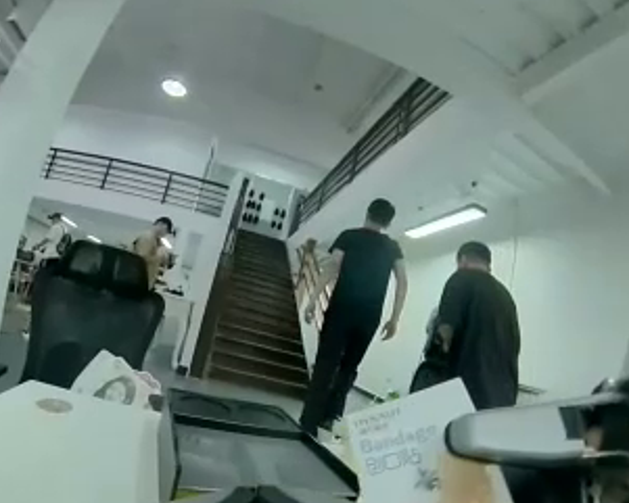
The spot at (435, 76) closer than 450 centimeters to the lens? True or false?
true
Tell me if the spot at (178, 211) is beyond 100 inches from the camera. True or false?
true
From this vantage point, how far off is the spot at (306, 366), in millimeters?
The spot at (306, 366) sits about 3674 millimeters away.
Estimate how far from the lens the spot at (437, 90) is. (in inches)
About 123.6 inches from the camera.
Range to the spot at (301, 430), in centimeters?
Looks like 40.7 centimeters.
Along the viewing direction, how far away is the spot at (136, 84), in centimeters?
Close to 597.9 centimeters.
